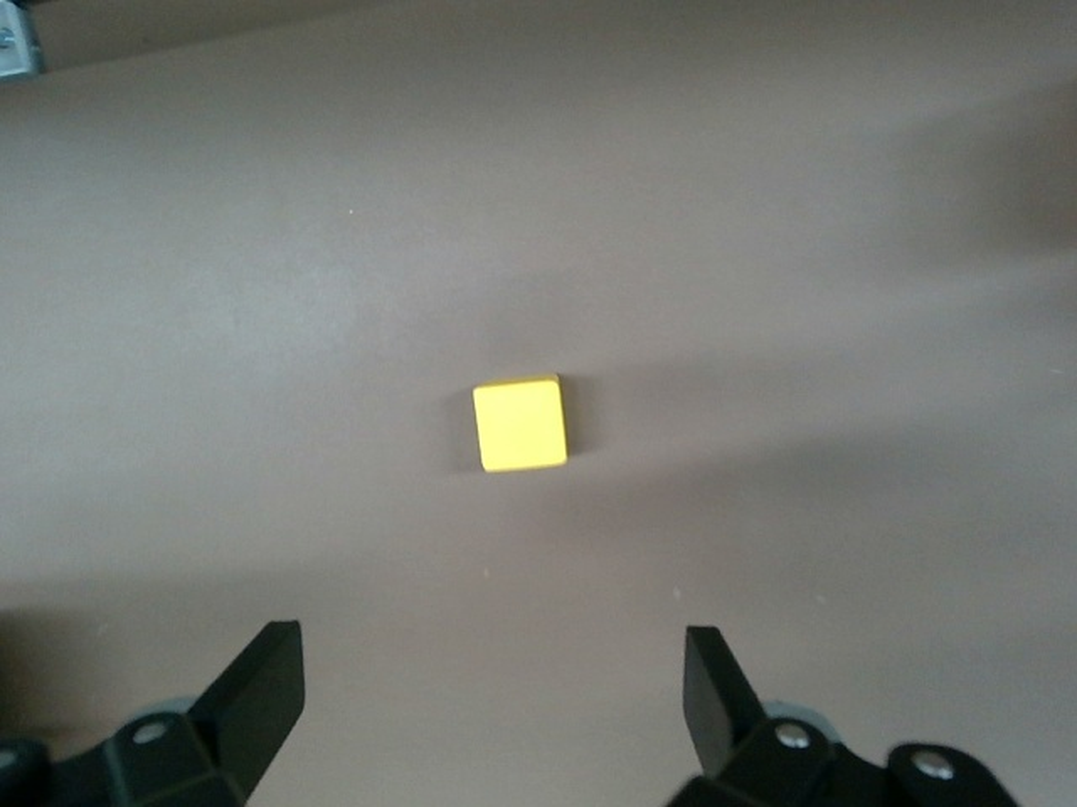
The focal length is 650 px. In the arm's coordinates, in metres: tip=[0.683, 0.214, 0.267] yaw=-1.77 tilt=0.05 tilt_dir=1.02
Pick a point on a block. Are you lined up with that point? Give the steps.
Block: pixel (517, 422)
Where the gripper would land: (537, 472)
Gap right in the image: about -0.012 m
Gap up in the image: about 0.029 m
Image right, in the arm's axes = (cos(yaw), sin(yaw)) = (cos(-1.77), sin(-1.77)) = (-0.198, -0.980)
Image up, in the arm's axes = (-sin(yaw), cos(yaw)) = (0.980, -0.198)
Move = gap right * image right + gap up * image up = -0.012 * (-0.198, -0.980) + 0.029 * (0.980, -0.198) = (0.031, 0.006) m
New position = tip + move = (0.683, 0.214) + (0.031, 0.006) = (0.714, 0.220) m
Distance to move = sqrt(0.031^2 + 0.006^2) = 0.032 m
Lined up (within 0.02 m)? 0.032 >= 0.02, so no
